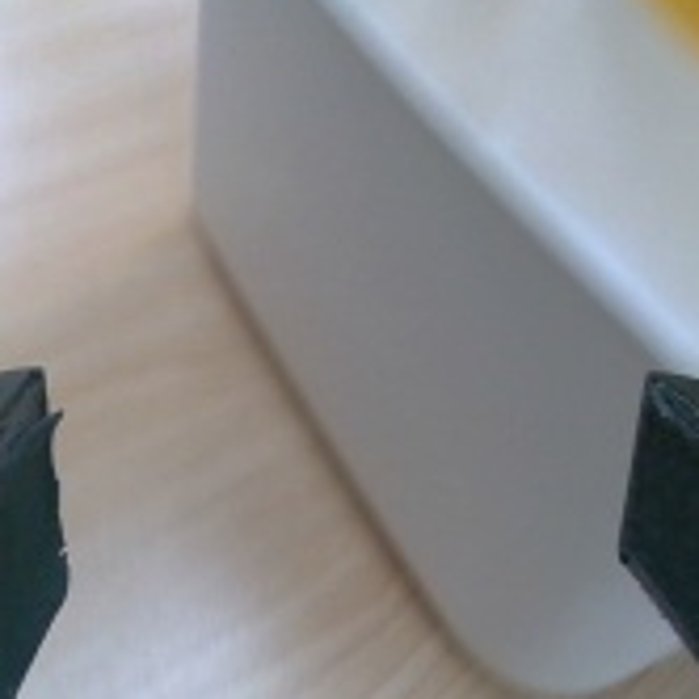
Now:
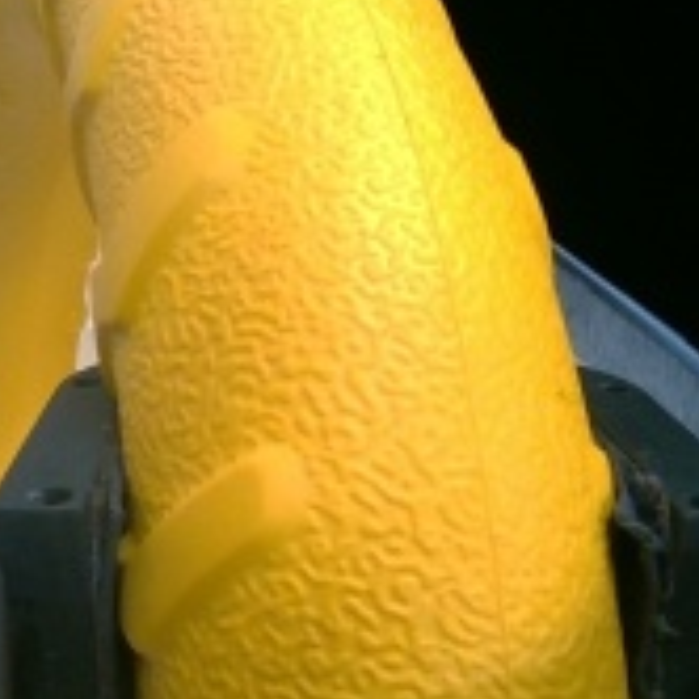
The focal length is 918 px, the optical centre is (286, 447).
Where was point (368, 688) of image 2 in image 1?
out of view
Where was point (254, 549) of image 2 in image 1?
out of view
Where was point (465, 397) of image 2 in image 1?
out of view
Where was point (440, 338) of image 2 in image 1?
out of view
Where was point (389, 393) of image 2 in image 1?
out of view
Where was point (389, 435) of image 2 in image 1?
out of view
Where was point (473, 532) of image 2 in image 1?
out of view
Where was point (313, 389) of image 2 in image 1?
out of view
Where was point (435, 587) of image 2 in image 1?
out of view
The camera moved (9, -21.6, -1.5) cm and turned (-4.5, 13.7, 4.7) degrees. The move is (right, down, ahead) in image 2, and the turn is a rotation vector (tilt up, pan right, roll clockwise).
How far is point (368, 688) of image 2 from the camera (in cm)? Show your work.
In image 1: out of view, so can't triangulate
Depth ≈ 6.5 cm
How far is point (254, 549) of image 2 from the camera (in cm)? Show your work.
In image 1: out of view, so can't triangulate
Depth ≈ 6.8 cm
